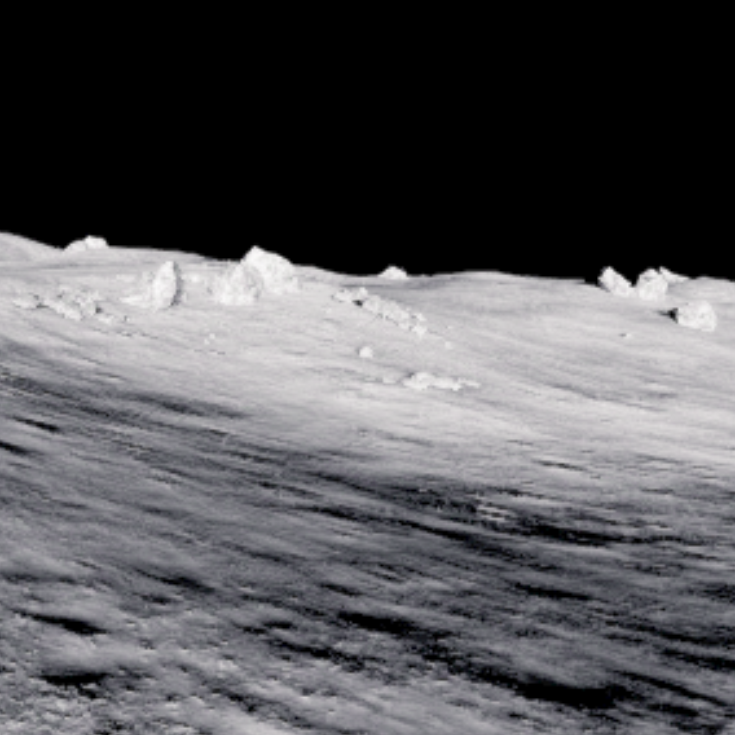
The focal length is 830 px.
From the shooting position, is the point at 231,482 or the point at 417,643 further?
the point at 231,482

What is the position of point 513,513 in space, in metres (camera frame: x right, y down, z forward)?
(3.12, 3.04, 20.47)

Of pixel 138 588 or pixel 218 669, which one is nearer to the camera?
pixel 218 669

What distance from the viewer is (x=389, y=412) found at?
106 feet

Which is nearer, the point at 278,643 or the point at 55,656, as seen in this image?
the point at 55,656

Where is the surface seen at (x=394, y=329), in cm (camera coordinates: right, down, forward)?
(120, -225, 4439)

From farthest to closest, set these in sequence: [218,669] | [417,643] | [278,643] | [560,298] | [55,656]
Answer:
[560,298]
[417,643]
[278,643]
[218,669]
[55,656]

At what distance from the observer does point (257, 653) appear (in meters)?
8.94

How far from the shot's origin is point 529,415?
36.3m

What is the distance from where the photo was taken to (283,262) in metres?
45.7

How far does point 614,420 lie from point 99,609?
3297 cm

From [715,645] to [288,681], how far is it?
7.35 m

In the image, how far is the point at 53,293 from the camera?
38581 mm

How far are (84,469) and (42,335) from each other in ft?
61.9

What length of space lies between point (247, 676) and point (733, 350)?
68.2 m

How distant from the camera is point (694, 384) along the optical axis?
176 ft

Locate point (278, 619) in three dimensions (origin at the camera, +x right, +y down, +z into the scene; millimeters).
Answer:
(-1077, 2695, 9978)

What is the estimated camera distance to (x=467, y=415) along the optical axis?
3393 centimetres

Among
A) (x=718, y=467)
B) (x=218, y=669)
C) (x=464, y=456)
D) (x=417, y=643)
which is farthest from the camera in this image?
(x=718, y=467)

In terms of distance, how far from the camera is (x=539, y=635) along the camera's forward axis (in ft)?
39.1

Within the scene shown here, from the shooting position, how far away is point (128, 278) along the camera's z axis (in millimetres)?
44009

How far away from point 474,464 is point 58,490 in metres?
15.4

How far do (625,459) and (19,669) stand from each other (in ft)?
87.6
